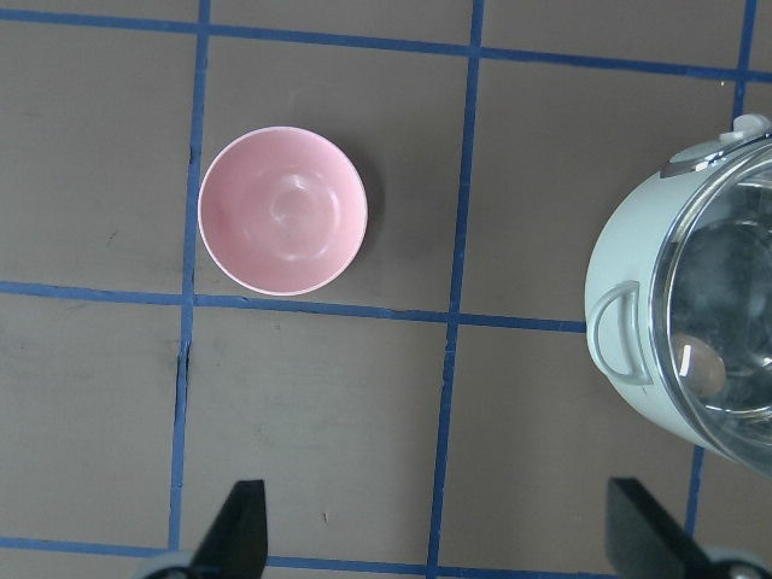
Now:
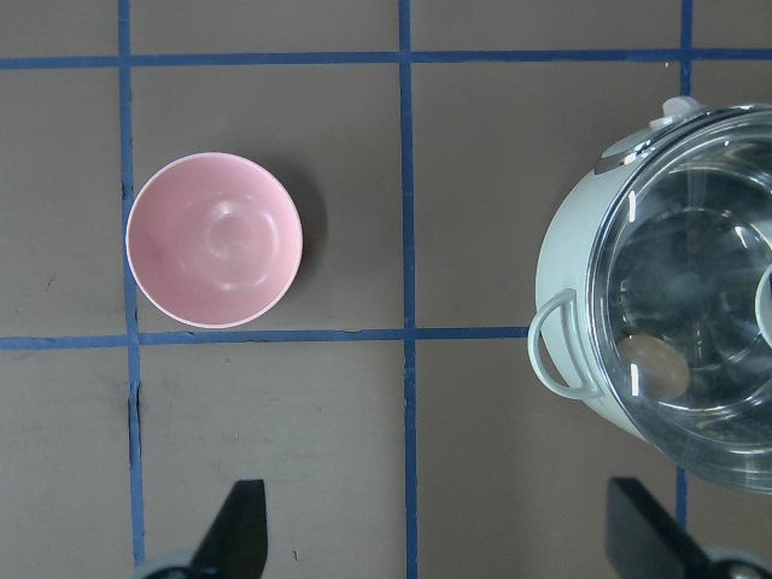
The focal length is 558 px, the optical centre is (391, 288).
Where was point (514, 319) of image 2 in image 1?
[555, 312]
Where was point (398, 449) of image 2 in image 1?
[432, 426]
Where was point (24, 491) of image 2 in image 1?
[69, 436]
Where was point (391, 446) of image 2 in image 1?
[426, 423]
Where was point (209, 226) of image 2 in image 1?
[275, 197]
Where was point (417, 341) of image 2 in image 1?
[460, 326]
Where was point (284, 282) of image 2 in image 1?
[344, 259]
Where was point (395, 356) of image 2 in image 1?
[437, 338]
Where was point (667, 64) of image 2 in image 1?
[723, 83]
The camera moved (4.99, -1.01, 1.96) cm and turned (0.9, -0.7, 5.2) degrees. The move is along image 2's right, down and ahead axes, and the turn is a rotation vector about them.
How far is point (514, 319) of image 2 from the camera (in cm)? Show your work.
Match in image 1: (555, 312)
Lens distortion: small
Without the rotation = (555, 312) rotated by (-0.9, 0.7, -5.2) degrees = (564, 306)
Parallax in x = 564 − 514 = 50 px
Pixels from centre = 564 − 391 = 173 px
Depth = (focal length × move right − pixels from centre × move ahead) / parallax = (558 × 4.99 − 173 × 1.96) / 50 = (2784.42 − 339.08) / 50 = 2445.34 / 50 = 48.9 cm
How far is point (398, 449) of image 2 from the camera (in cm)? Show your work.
Match in image 1: (432, 426)
Lens distortion: small
Without the rotation = (432, 426) rotated by (-0.9, 0.7, -5.2) degrees = (452, 431)
Parallax in x = 452 − 398 = 54 px
Pixels from centre = 452 − 391 = 61 px
Depth = (focal length × move right − pixels from centre × move ahead) / parallax = (558 × 4.99 − 61 × 1.96) / 54 = (2784.42 − 119.56) / 54 = 2664.86 / 54 = 49.3 cm
